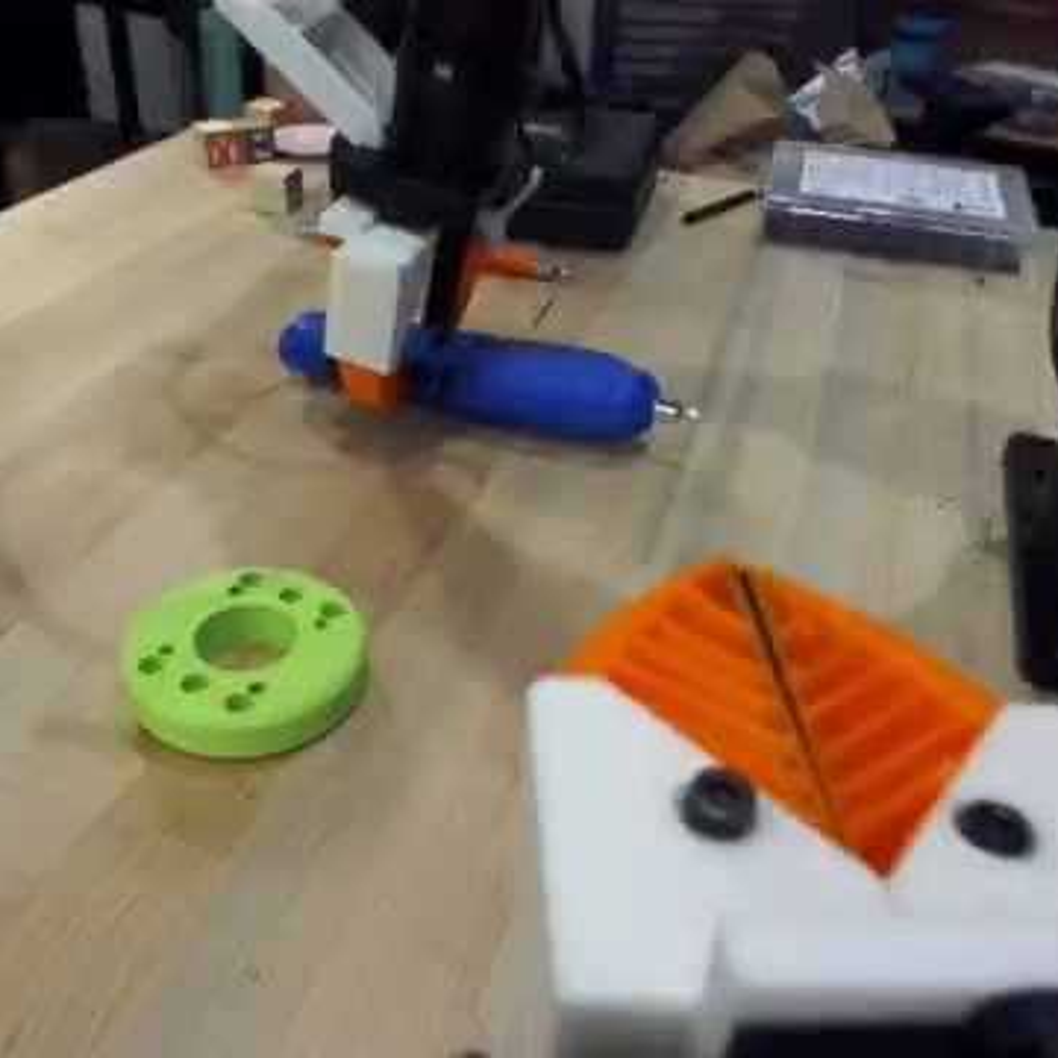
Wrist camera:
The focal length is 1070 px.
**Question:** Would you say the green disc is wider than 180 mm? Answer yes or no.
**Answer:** no

